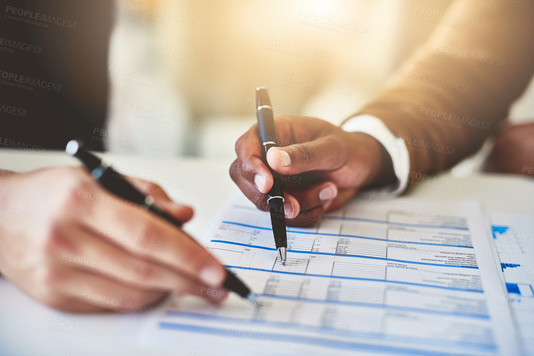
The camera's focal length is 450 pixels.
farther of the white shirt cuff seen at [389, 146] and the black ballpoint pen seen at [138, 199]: white shirt cuff
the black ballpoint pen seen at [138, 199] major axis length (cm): 12.4
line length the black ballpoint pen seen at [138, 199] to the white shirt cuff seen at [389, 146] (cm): 24.0
